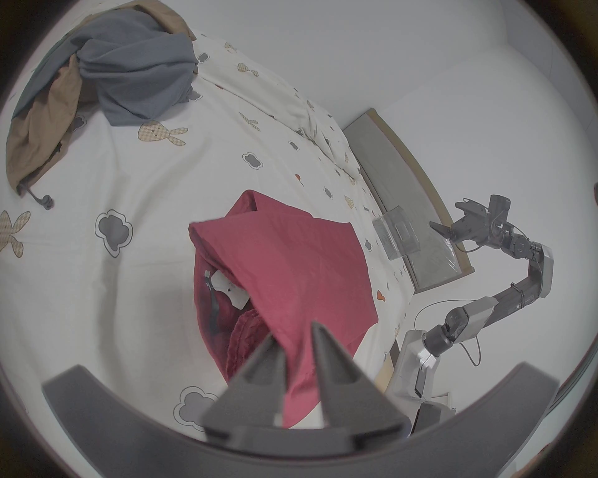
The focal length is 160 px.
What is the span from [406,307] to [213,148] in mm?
909

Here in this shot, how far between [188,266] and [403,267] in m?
1.058

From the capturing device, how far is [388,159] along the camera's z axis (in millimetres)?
1033

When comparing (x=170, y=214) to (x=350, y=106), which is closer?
(x=170, y=214)

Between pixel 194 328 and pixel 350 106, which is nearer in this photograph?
pixel 194 328

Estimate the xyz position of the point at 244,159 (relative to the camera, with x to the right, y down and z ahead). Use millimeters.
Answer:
(-104, -155, 281)

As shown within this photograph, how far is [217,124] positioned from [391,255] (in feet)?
2.632

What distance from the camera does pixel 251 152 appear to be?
30.7 centimetres

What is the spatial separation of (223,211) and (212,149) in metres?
0.128

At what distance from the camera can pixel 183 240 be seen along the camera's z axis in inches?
6.11

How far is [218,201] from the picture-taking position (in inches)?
8.15

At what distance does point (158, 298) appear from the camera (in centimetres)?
11.7

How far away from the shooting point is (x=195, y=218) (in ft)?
0.571

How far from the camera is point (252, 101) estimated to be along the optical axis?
0.420 metres

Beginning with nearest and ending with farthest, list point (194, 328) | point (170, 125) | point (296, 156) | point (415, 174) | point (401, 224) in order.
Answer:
point (194, 328)
point (170, 125)
point (296, 156)
point (401, 224)
point (415, 174)

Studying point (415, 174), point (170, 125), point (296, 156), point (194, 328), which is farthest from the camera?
point (415, 174)

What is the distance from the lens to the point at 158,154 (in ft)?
0.524

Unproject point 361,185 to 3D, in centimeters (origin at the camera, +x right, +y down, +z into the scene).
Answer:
(38.1, -33.6, 92.5)

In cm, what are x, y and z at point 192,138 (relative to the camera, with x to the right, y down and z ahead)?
(-17.6, -16.9, 21.0)

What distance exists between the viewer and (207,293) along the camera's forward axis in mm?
145

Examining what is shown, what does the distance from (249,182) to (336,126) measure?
99.1 cm

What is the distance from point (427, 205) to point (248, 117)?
1.112 metres

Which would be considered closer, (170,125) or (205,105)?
(170,125)
